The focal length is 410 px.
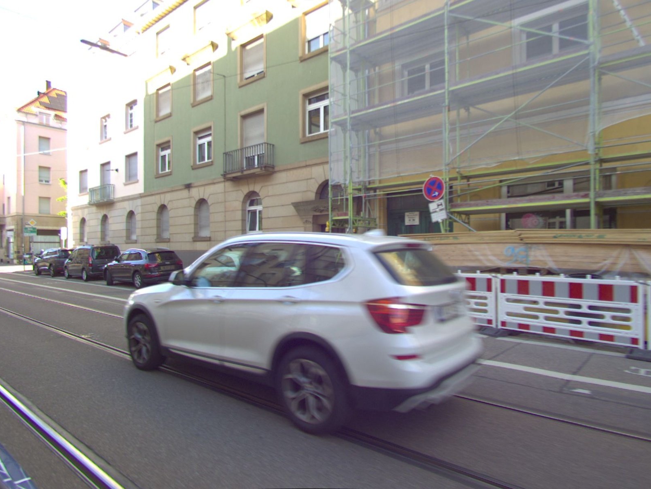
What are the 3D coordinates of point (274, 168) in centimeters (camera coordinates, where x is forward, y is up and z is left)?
(1698, 309, 213)

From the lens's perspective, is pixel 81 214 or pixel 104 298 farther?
pixel 81 214

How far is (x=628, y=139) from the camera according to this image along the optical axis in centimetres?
959

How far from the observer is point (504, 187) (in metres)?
10.3

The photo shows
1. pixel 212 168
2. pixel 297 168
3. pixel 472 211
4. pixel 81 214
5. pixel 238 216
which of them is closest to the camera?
pixel 472 211

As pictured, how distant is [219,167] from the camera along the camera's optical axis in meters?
19.5

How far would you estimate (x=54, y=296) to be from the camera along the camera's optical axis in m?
14.4

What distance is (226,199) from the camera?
19.0 meters

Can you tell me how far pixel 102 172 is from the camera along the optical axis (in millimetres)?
28465

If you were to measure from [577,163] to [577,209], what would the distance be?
1100 mm

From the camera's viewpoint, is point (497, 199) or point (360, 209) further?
point (360, 209)

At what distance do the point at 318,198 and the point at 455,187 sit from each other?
6496 millimetres

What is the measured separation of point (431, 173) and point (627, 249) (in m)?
6.38

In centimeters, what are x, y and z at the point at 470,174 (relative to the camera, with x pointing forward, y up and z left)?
(1170, 194, -414)

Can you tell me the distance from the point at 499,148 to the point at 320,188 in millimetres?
6506

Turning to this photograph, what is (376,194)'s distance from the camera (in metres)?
13.5

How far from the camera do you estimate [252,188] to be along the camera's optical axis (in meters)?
17.9

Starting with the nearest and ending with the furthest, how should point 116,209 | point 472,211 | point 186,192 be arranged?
1. point 472,211
2. point 186,192
3. point 116,209

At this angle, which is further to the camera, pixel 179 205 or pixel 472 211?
pixel 179 205

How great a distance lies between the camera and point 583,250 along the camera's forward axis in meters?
7.26

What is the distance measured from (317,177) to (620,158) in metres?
9.31

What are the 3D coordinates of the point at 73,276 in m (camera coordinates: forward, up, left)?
(20.99, -1.61, 13.30)

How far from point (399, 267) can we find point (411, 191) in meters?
10.4
